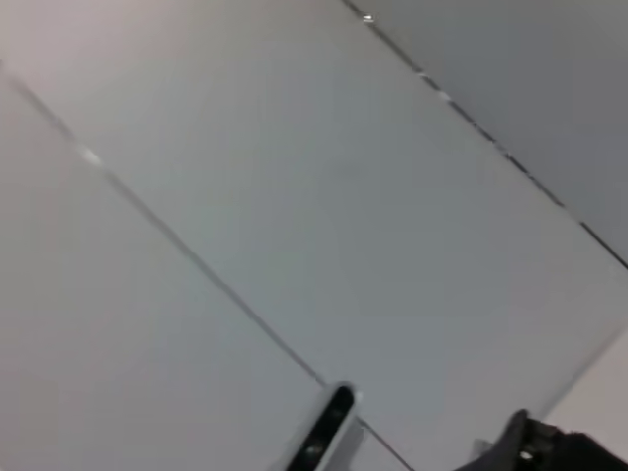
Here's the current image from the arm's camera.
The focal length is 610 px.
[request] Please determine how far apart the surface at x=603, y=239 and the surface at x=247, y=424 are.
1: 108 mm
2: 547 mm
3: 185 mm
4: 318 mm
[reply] 2: 547 mm
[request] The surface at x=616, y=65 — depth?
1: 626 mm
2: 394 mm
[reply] 1: 626 mm
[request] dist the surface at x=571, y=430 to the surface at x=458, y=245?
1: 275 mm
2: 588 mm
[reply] 1: 275 mm
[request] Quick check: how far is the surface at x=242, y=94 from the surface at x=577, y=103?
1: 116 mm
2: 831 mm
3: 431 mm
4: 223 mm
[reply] 3: 431 mm
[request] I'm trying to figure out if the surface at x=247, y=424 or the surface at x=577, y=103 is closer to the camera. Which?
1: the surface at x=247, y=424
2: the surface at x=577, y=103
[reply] 2: the surface at x=577, y=103
